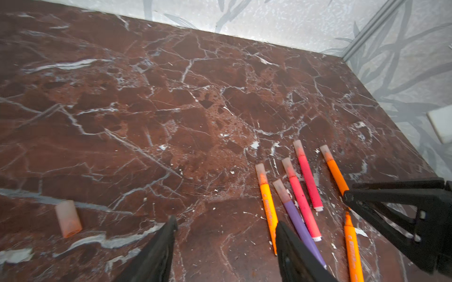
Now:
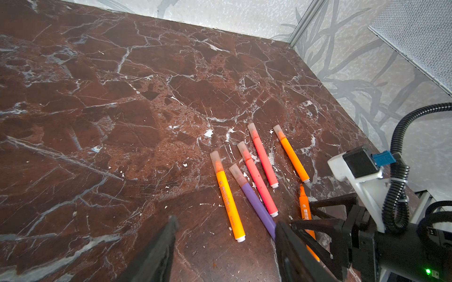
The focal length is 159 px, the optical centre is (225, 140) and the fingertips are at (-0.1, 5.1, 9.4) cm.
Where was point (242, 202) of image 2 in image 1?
[284, 219]
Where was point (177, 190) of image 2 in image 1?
[224, 195]
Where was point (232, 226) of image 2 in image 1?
[273, 241]
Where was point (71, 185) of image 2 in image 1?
[143, 175]
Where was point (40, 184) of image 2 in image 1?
[123, 170]
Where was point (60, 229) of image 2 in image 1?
[135, 210]
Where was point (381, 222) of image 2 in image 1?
out of view
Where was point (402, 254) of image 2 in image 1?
out of view
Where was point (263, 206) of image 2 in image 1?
[305, 227]
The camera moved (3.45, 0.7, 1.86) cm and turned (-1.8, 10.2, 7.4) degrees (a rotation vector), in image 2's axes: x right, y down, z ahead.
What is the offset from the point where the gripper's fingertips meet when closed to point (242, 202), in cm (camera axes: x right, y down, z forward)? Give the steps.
Match in image 1: (284, 219)
Lens distortion: small, but non-square pixels can throw off triangulation
Estimated depth ≈ 26.3 cm
Right of the camera ≈ 2.9 cm
Down from the camera ≈ 9.7 cm
From the fingertips = (right, down, depth) − fingertips = (2.9, 9.7, 26.3) − (-0.1, 5.1, 9.4) = (3.0, 4.6, 16.9) cm
Is that point where the fingertips would close? no
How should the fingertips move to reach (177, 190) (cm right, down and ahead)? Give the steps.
Match in image 1: (224, 195)
Lens distortion: small
Corrected for the turn = (224, 195) rotated by (1.8, -10.2, -7.4) degrees = (202, 192)
Disparity in x = 202 − 177 = 25 px
Pixels from centre = 202 − 225 = -23 px
Depth = (focal length × move right − pixels from centre × move ahead) ÷ disparity = (159 × 3.45 − (-23) × 1.86) ÷ 25 = (548.55 − (-42.78)) ÷ 25 = 591.33 ÷ 25 = 23.7 cm
Right of the camera ≈ -7.1 cm
Down from the camera ≈ 7.0 cm
From the fingertips = (right, down, depth) − fingertips = (-7.1, 7.0, 23.7) − (-0.1, 5.1, 9.4) = (-7.0, 1.9, 14.3) cm
Is that point where the fingertips would close? no
